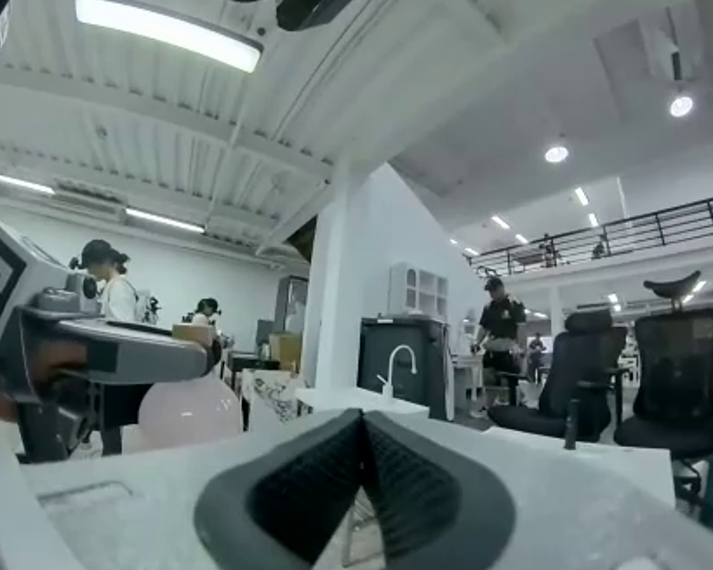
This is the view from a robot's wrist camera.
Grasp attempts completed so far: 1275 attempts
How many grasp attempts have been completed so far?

A total of 1275 grasp attempts have been completed so far.

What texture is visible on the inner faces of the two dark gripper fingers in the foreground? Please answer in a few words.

A ridged, grid-like texture

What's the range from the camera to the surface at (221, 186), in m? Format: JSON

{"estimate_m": 3.41}

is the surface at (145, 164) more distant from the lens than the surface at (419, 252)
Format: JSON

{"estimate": false}

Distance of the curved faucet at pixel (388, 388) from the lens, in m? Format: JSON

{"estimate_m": 1.58}

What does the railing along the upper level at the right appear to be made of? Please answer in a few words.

Dark painted metal

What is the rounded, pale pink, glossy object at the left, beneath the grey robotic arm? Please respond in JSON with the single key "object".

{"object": "balloon or ball"}

